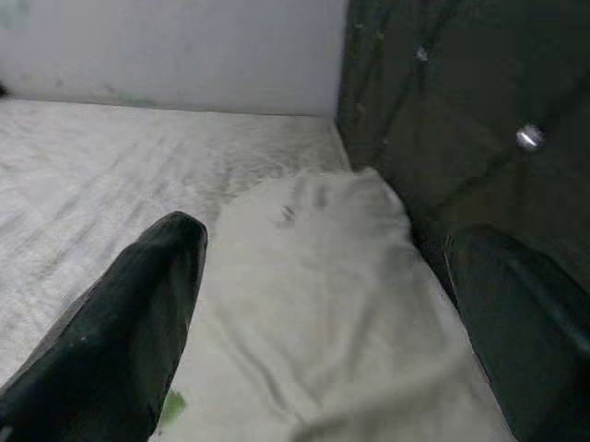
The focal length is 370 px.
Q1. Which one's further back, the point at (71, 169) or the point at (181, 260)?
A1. point at (71, 169)

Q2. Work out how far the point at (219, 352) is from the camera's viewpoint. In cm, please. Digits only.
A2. 34.2

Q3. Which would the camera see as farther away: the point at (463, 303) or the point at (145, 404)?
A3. point at (463, 303)

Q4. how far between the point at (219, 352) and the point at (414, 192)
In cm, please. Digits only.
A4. 36.1

